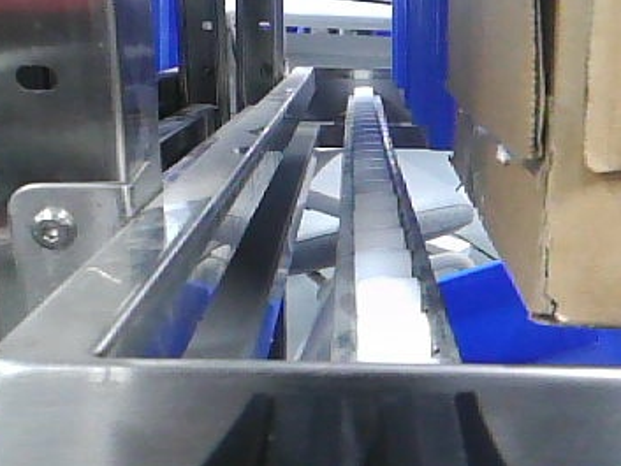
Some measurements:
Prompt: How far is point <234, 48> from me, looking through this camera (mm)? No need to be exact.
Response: 911

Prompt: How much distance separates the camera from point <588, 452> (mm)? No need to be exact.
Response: 142

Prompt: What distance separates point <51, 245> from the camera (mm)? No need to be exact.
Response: 287

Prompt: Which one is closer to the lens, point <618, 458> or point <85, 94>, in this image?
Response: point <618, 458>

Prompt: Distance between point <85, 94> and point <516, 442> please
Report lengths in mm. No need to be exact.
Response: 182

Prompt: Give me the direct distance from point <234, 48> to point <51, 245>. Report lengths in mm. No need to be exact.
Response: 655

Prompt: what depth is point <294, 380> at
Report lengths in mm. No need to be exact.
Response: 132

